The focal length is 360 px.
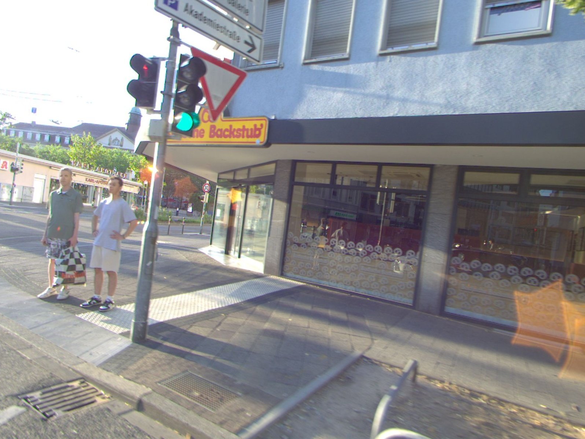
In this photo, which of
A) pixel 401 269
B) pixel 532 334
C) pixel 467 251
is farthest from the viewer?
pixel 467 251

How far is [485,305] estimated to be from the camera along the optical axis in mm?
6396

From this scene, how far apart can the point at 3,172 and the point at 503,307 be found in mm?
36855

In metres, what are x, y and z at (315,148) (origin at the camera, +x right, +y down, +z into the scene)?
(0.44, -1.28, 6.85)

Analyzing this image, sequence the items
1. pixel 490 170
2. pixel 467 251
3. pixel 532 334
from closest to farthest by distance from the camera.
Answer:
pixel 532 334, pixel 490 170, pixel 467 251

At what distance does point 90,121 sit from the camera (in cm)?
2179

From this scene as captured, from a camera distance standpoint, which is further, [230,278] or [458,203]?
[230,278]

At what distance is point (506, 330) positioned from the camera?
6.14m

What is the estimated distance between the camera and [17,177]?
31.3 metres

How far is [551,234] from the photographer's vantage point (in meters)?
14.5

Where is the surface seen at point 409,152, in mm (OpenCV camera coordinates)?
(1960, -1073, 6097)

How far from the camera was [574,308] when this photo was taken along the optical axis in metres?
5.80

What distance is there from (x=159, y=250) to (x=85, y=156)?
5608cm

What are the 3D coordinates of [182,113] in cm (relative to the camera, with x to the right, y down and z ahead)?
(-117, -108, 383)

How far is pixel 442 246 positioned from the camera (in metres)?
6.74

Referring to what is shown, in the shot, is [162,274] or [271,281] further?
[271,281]

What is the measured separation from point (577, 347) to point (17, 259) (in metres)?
10.5

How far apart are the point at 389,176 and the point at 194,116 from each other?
8029 millimetres

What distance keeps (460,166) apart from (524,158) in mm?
1180

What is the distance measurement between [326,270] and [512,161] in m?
4.01

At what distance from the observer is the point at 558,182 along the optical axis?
858 centimetres

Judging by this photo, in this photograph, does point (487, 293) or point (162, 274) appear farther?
point (162, 274)

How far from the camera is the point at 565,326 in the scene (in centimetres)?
582
